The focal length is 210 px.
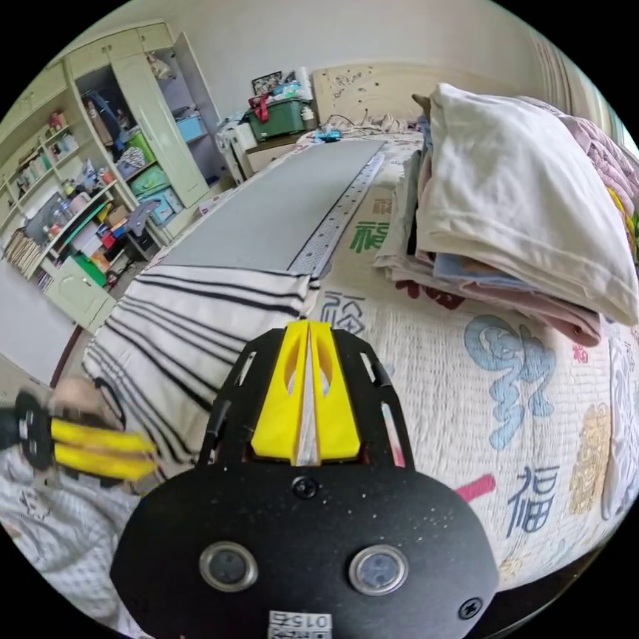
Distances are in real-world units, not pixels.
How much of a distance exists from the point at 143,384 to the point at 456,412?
50.3 cm

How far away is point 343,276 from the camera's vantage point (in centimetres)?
37.6

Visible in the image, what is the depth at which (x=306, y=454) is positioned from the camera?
0.215 meters

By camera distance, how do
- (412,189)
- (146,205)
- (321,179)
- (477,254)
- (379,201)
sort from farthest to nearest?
(146,205) > (321,179) > (379,201) > (412,189) > (477,254)

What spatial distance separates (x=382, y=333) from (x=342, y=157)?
0.996 m

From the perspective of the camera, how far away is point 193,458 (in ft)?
0.709

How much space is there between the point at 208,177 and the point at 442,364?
3.618m

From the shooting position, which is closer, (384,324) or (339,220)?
(384,324)

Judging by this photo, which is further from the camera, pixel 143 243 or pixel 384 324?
pixel 143 243

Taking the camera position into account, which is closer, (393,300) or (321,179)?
(393,300)

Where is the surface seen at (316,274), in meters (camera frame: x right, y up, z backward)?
(-0.006, 0.083, -0.386)

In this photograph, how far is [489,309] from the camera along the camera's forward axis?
11.15 inches

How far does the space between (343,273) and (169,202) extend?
111.71 inches

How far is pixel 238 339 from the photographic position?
322 mm

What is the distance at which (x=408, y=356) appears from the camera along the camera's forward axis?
0.270 m

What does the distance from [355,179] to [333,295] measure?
1.761 ft

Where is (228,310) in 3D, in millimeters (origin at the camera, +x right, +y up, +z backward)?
(-168, 18, -363)

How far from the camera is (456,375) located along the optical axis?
24.2cm

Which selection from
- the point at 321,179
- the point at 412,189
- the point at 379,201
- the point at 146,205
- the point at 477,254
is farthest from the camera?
the point at 146,205

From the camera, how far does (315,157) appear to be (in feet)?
3.107

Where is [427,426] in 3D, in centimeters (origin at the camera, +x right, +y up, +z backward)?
(13.2, -12.7, -21.6)

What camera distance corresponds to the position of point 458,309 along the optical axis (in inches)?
11.58

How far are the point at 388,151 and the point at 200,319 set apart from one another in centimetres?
118.8
